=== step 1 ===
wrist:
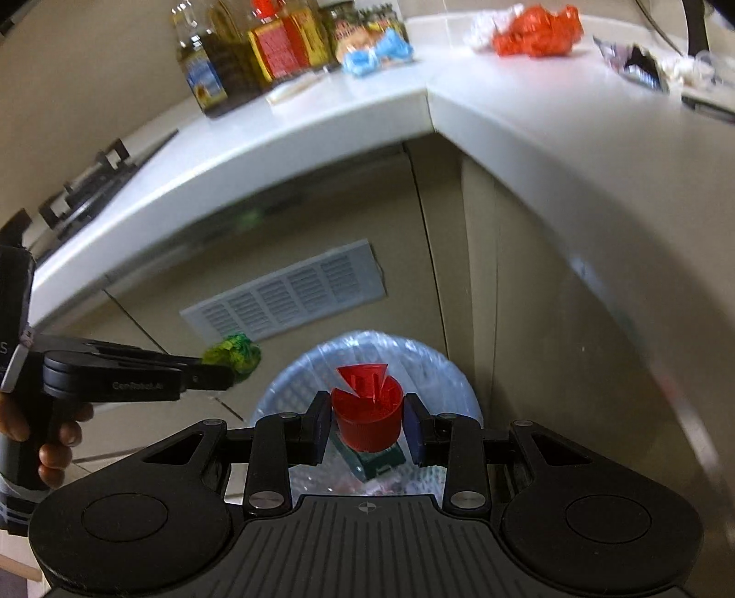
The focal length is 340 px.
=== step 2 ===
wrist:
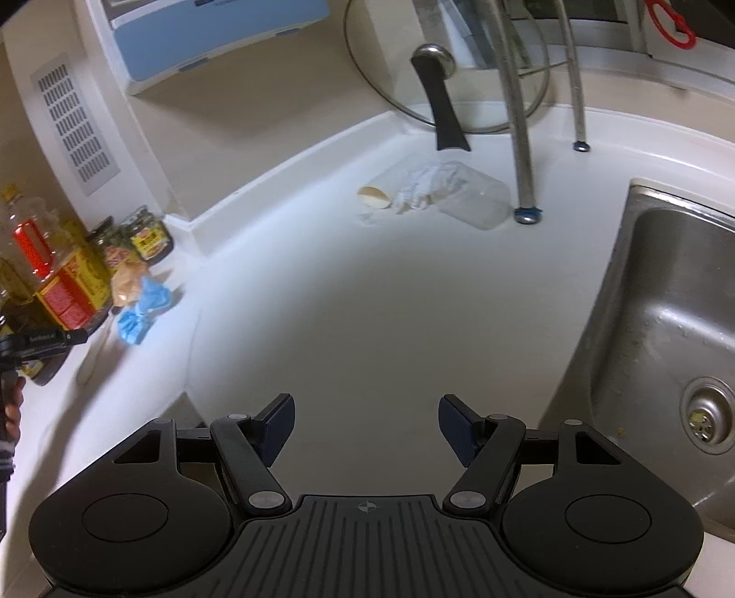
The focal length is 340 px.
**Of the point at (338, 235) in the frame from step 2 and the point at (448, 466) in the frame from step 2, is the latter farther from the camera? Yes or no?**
No

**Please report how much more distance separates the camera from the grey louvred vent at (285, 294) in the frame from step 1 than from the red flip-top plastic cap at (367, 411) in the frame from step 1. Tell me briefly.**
About 9.3 inches further away.

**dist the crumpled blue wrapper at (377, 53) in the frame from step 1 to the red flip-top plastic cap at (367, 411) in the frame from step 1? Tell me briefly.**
Around 15.4 inches.

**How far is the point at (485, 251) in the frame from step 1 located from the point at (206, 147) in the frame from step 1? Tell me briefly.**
Roughly 12.1 inches.

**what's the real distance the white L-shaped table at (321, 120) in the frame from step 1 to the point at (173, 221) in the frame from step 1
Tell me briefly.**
Estimated: 5.9 inches.

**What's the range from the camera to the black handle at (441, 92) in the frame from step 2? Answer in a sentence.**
The camera is 16.4 inches from the black handle at (441, 92) in the frame from step 2.

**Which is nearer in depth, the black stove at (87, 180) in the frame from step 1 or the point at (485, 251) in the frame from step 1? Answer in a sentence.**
The point at (485, 251) in the frame from step 1 is closer.

